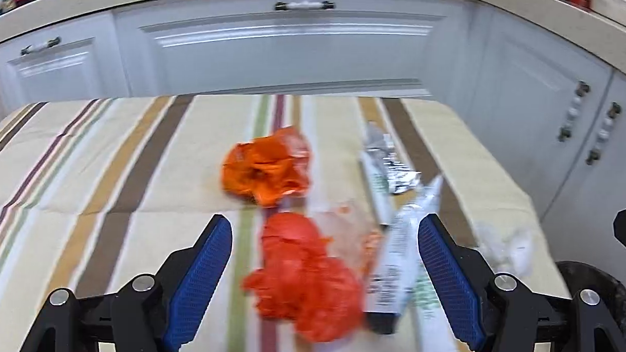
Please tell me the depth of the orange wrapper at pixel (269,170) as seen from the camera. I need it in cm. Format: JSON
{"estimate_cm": 22.8}
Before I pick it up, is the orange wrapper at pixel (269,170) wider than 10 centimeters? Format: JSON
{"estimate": false}
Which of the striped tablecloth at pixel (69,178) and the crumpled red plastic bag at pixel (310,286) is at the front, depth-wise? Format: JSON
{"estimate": "crumpled red plastic bag"}
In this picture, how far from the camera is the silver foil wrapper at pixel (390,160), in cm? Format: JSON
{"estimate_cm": 28.8}
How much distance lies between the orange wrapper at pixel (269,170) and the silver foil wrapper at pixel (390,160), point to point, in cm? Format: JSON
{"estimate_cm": 11.7}
